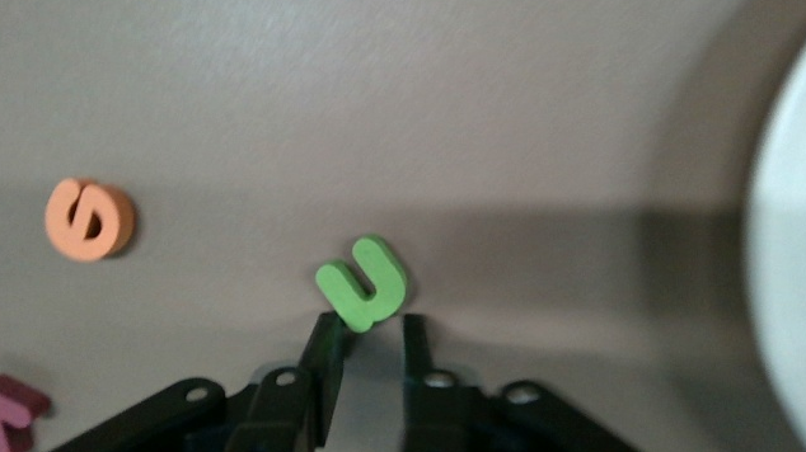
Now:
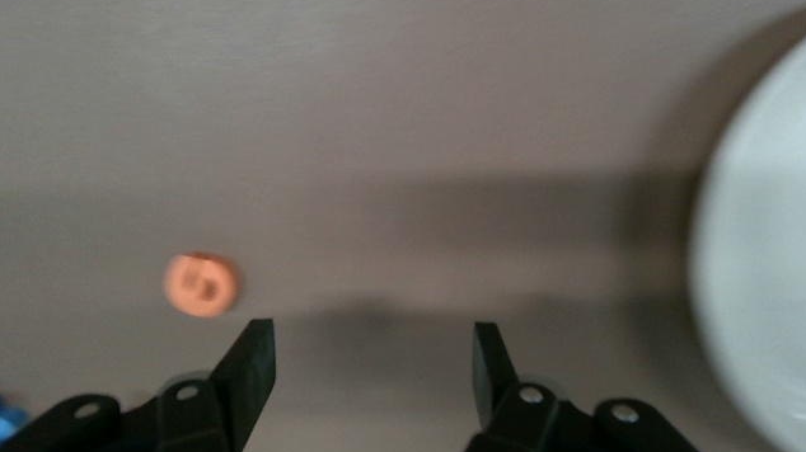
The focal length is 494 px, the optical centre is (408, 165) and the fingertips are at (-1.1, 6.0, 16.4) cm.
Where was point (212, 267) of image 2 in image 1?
[99, 197]
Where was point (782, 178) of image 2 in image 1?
out of view
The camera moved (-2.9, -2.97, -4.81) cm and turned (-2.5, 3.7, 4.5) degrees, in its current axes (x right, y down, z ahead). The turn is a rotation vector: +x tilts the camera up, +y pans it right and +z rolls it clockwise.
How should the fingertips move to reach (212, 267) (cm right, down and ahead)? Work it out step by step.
In image 1: (99, 197)
Lens distortion: small
Corrected for the turn = (99, 197) rotated by (2.5, -3.7, -4.5) degrees = (57, 203)
Shift in x = 57 − 212 = -155 px
Pixels from centre = 57 − 408 = -351 px
Depth = (focal length × move right − pixels from centre × move ahead) / shift = (494 × (-2.9) − (-351) × (-4.81)) / (-155) = (-1432.6 − 1688.31) / (-155) = -3120.91 / (-155) = 20.1 cm
Right of the camera = (x − centre x) × depth / focal length = (212 − 408) × 20.1 / 494 = -8.0 cm
Down from the camera = (y − centre y) × depth / focal length = (267 − 165) × 20.1 / 494 = 4.2 cm
Offset = (right, down, depth) − fingertips = (-8.0, 4.2, 20.1) − (-1.1, 6.0, 16.4) = (-6.9, -1.8, 3.7) cm
If I closed now, would that point be between the fingertips? no
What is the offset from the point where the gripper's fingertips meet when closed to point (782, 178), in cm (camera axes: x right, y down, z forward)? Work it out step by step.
In image 1: out of view, so can't triangulate
Depth by eye ≈ 19.0 cm
Right of the camera ≈ 14.6 cm
Down from the camera ≈ 0.5 cm
Offset = (right, down, depth) − fingertips = (14.6, 0.5, 19.0) − (-1.1, 6.0, 16.4) = (15.7, -5.5, 2.6) cm
If I closed now, would that point be between the fingertips? no
